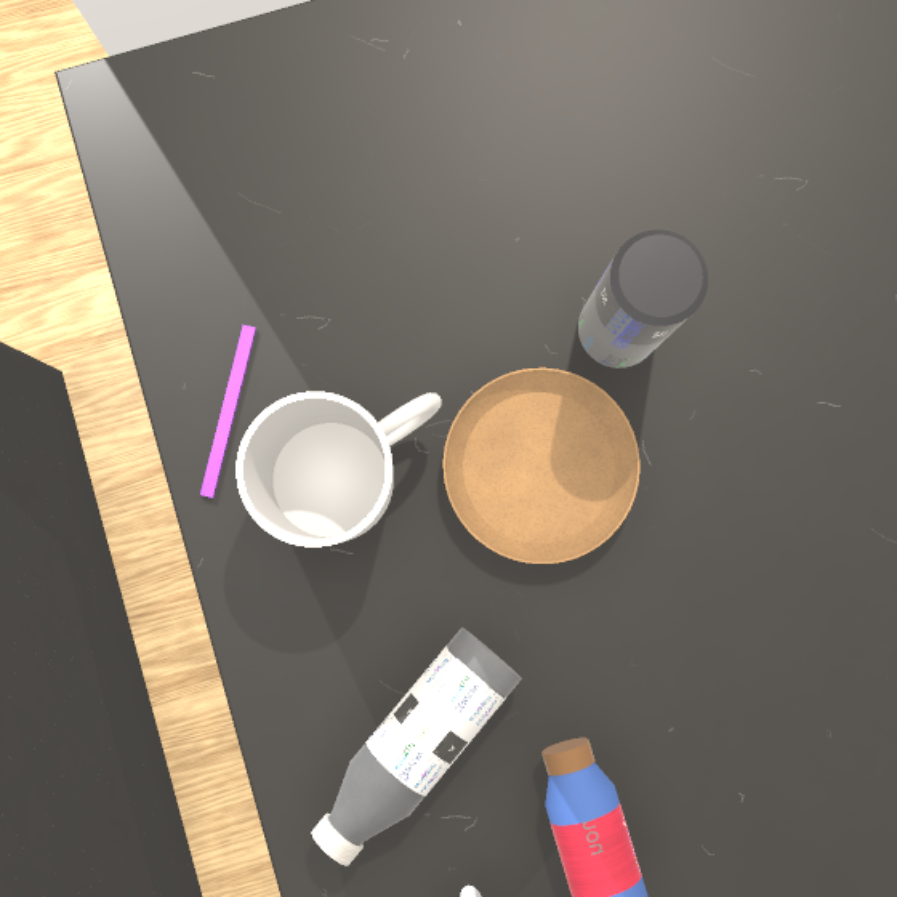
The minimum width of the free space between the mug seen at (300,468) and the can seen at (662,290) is 4.0 inches.
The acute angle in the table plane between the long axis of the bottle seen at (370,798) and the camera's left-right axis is 50°.
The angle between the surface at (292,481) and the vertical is 90°.
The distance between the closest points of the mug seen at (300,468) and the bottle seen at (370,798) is 3.3 inches.
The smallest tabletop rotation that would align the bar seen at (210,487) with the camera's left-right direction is 77°.
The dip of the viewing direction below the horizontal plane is 84°.
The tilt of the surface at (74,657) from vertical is 0°.
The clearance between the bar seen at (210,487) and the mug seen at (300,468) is 1.2 inches.
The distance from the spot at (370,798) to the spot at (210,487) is 8.6 inches.
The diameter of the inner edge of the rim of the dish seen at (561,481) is 4.8 inches.
